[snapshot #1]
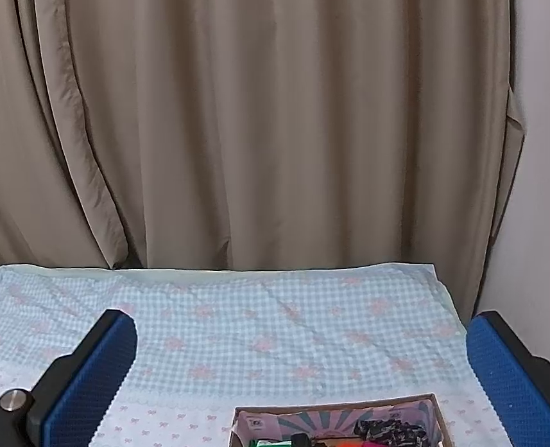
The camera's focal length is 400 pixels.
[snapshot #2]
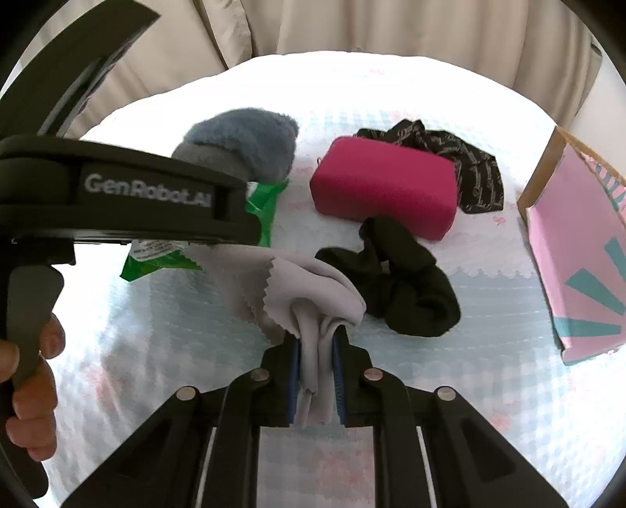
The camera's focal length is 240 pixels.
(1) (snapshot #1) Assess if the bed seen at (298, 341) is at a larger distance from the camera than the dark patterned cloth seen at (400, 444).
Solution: yes
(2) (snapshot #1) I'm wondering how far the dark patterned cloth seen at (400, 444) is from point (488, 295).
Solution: 69.8 cm
